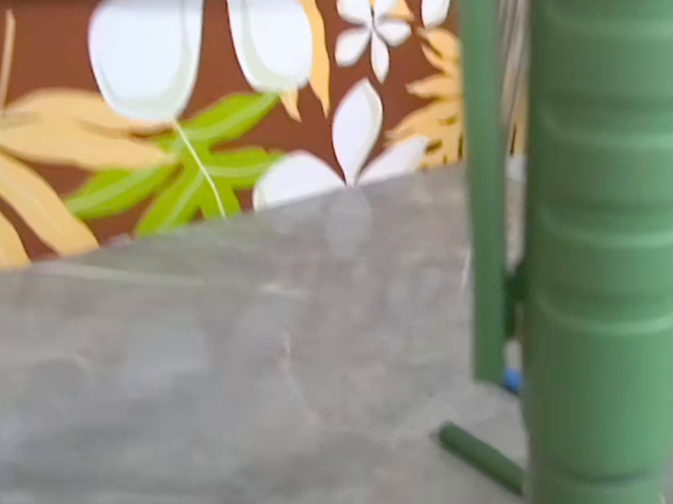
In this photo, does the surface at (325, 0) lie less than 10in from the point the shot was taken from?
No
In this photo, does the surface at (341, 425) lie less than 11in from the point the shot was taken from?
No
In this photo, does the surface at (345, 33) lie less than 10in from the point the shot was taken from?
No
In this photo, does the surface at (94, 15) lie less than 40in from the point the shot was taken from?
Yes
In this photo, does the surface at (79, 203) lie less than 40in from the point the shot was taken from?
Yes
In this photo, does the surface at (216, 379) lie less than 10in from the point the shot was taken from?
No
